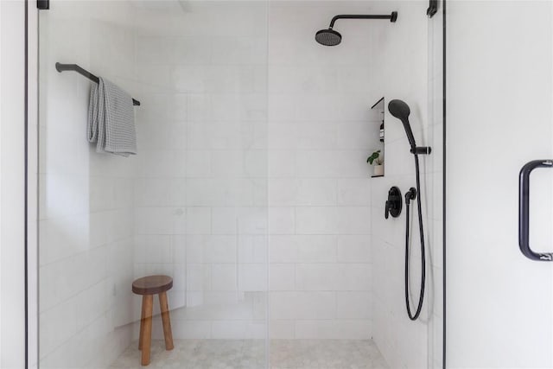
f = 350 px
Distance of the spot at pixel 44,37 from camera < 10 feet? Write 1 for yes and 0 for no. 1
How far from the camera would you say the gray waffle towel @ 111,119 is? About 5.4 feet.
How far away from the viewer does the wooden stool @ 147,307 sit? About 5.6 feet.
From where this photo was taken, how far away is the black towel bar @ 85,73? About 5.5 feet.
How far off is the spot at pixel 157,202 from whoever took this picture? About 5.6 feet.
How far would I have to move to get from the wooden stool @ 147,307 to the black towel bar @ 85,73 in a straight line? About 3.8 feet.
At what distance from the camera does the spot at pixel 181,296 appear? About 5.7 feet.
